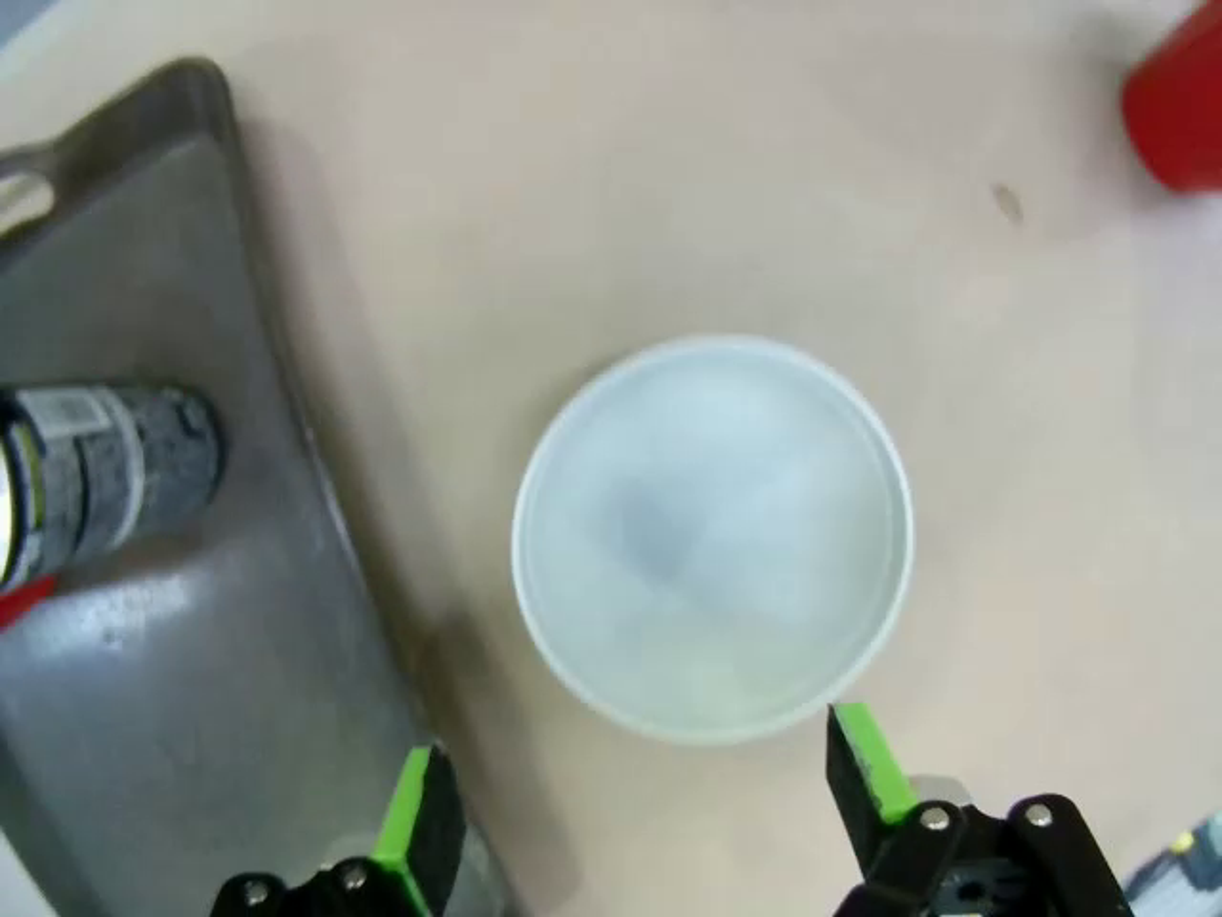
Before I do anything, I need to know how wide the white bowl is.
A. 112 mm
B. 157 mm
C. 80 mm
A
